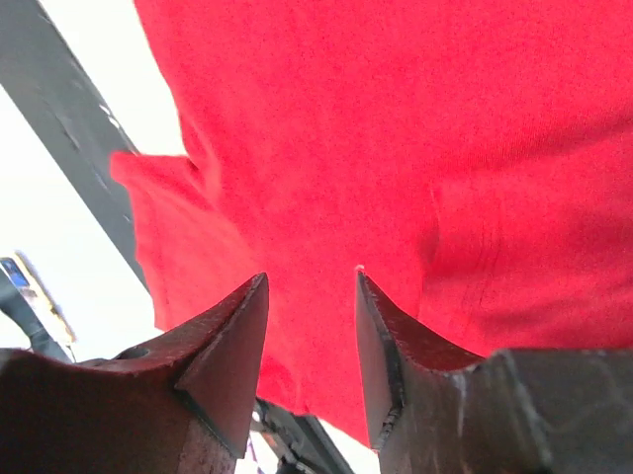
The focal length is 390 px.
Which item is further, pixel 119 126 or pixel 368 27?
pixel 119 126

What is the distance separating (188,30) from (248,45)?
42mm

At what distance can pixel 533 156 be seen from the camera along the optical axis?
149mm

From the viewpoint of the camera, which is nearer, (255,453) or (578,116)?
(578,116)

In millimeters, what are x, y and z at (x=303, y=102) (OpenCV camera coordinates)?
(-11, -66, 194)

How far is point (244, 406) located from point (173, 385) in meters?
0.055

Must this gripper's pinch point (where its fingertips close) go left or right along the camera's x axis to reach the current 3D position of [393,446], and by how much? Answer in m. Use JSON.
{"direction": "right", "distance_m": 0.019}

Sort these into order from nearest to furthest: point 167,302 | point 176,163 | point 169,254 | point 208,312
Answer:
point 208,312 → point 176,163 → point 169,254 → point 167,302

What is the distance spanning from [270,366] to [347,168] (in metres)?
0.199

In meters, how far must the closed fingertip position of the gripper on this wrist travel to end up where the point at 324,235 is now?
0.079

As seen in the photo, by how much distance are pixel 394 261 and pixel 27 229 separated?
514 mm

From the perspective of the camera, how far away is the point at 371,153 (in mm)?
186

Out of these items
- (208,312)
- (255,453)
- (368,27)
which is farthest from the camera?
(255,453)

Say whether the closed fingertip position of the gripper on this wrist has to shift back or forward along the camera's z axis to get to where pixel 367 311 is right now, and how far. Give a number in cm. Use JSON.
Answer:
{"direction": "back", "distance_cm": 4.0}

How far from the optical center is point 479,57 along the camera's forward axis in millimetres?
144

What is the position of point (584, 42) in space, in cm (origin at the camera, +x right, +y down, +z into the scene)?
(8.5, -6.3, 12.6)

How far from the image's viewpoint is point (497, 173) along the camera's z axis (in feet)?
0.521

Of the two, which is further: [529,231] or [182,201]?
[182,201]

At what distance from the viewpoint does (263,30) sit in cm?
18.8

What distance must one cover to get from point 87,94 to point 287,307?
0.725 feet

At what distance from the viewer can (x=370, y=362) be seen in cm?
10.1

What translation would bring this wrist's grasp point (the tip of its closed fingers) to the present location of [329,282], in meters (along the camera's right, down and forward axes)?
(0.009, 0.011, 0.093)

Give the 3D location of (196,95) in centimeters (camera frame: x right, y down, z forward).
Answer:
(-7.5, -8.2, 22.8)

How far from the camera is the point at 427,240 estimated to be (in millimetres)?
191

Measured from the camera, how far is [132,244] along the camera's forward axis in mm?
358

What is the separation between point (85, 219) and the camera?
1.282ft

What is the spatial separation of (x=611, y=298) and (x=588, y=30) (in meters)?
0.103
